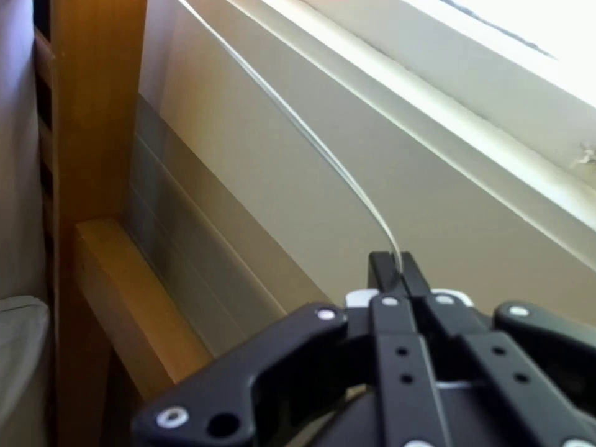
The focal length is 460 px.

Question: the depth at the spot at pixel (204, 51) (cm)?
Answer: 40.0 cm

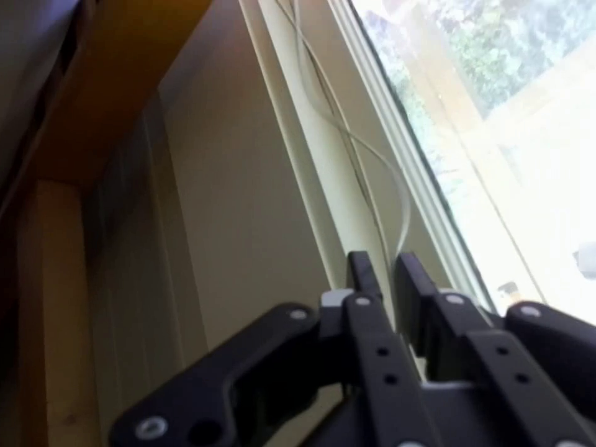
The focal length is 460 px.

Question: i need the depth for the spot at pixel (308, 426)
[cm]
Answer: 28.8 cm

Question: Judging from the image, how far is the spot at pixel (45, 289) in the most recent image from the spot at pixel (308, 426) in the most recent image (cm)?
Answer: 26.5 cm

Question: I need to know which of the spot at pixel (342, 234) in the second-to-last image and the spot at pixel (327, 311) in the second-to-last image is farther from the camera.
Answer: the spot at pixel (342, 234) in the second-to-last image

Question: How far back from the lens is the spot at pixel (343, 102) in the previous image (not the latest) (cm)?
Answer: 30.0 cm

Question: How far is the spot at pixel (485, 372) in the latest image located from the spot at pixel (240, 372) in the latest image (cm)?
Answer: 5.1 cm

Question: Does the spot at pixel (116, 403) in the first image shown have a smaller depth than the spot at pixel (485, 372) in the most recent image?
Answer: no

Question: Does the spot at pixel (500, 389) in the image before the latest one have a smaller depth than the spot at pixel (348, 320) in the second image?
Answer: yes

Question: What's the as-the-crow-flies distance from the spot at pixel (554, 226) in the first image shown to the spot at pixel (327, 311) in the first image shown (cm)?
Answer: 16.1 cm

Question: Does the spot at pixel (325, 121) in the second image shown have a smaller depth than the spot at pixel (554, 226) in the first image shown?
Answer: no

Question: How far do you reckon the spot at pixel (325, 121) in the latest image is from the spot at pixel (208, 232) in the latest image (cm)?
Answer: 13.8 cm

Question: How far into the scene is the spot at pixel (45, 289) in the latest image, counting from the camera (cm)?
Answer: 40.3 cm

